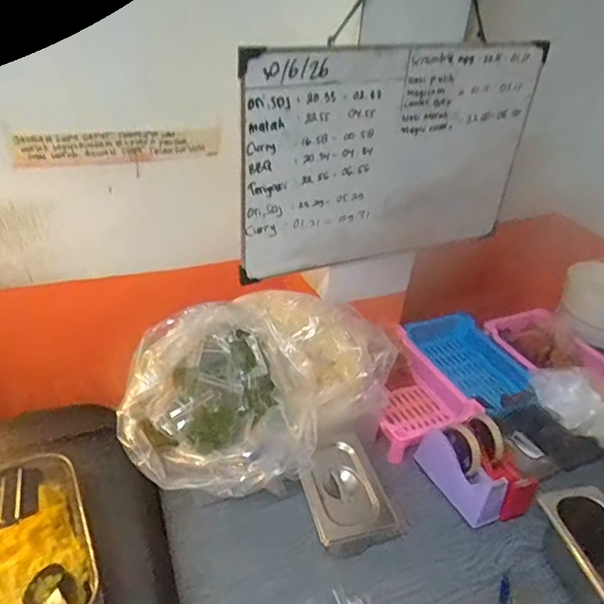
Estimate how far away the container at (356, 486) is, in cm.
80.6
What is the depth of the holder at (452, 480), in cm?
87.4
